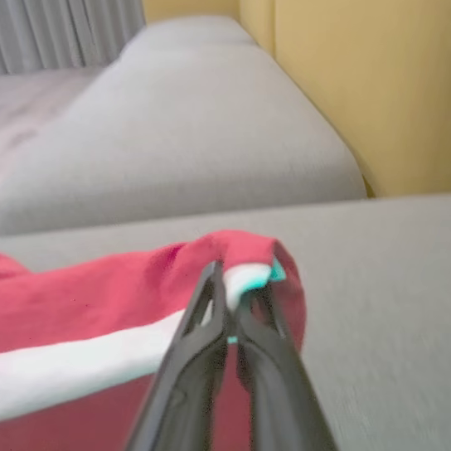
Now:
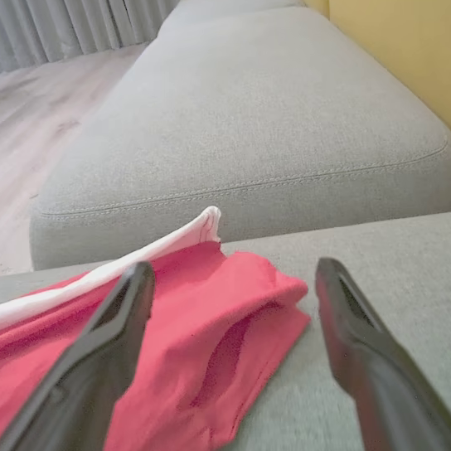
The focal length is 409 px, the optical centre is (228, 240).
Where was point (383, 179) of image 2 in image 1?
[293, 185]
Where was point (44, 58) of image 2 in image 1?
[4, 70]
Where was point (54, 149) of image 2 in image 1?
[10, 157]
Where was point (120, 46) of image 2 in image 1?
[82, 65]
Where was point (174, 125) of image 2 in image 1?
[127, 133]
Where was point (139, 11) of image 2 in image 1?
[104, 34]
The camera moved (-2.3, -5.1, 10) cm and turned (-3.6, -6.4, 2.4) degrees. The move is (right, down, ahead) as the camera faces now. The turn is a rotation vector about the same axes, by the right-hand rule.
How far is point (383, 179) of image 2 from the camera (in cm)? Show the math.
In image 1: (293, 185)
Lens distortion: small
Without the rotation = (293, 185) rotated by (3.6, 6.4, -2.4) degrees = (339, 153)
Parallax in x = 339 − 383 = -44 px
Pixels from centre = 339 − 228 = 111 px
Depth = (focal length × move right − pixels from centre × move ahead) / parallax = (409 × (-2.3) − 111 × 10) / (-44) = (-940.7 − 1110) / (-44) = -2050.7 / (-44) = 46.6 cm
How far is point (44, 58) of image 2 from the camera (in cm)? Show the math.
In image 1: (4, 70)
Lens distortion: small
Without the rotation = (4, 70) rotated by (3.6, 6.4, -2.4) degrees = (48, 58)
Parallax in x = 48 − 44 = 4 px, too small to triangulate
Depth by eye ≈ 327.6 cm
